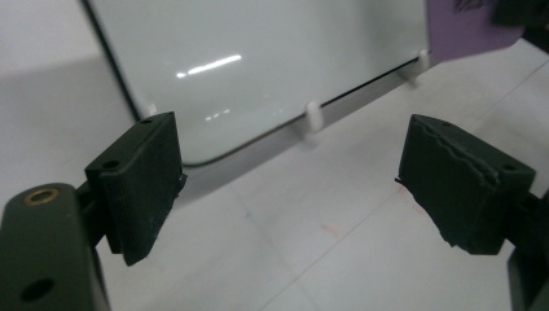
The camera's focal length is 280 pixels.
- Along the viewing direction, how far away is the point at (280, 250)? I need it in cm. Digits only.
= 17.9
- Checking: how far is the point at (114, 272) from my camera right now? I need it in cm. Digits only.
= 15.1
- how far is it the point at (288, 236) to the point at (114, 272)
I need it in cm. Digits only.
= 10.2
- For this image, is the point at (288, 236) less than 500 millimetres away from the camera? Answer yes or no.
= yes
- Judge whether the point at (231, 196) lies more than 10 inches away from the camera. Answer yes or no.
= no
